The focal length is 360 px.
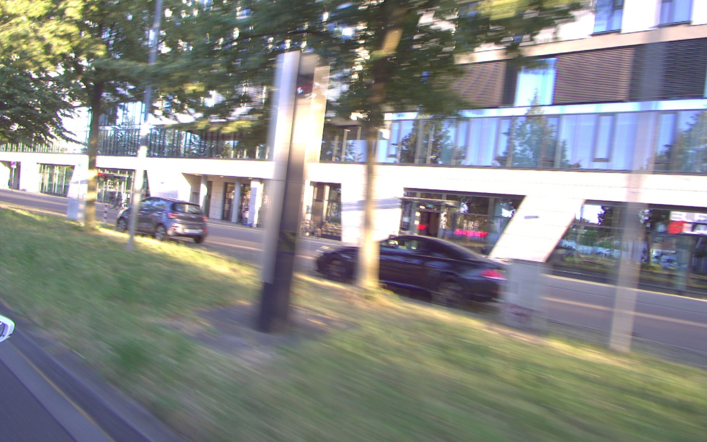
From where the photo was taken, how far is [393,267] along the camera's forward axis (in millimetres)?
7997

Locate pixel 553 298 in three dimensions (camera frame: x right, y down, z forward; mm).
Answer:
(5794, 1889, 10614)

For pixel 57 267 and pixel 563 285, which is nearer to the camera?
pixel 57 267

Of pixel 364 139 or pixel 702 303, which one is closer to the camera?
pixel 364 139

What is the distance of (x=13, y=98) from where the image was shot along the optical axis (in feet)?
48.7

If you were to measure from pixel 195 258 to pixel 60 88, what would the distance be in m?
15.8

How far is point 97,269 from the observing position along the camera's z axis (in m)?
5.79

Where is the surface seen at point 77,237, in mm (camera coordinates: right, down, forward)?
(-7053, 167, 9246)

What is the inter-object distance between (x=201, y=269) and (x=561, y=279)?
47.0 feet

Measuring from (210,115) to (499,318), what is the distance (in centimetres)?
703

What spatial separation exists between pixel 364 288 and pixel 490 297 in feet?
8.82

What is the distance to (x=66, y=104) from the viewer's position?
56.6 feet

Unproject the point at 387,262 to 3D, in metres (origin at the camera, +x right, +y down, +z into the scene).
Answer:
(0.72, 0.68, 8.02)

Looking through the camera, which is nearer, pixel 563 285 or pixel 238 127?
pixel 238 127

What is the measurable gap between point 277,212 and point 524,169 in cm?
1611

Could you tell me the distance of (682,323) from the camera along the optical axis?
353 inches

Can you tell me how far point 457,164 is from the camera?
61.8 feet

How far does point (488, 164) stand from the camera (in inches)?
716

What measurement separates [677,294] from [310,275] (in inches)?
579

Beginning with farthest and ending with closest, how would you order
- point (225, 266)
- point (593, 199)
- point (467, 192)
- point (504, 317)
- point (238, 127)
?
point (467, 192)
point (593, 199)
point (225, 266)
point (238, 127)
point (504, 317)

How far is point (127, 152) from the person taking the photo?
115 feet

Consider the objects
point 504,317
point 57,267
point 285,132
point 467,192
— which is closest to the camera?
point 285,132

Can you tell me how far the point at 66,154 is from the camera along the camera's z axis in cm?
4059
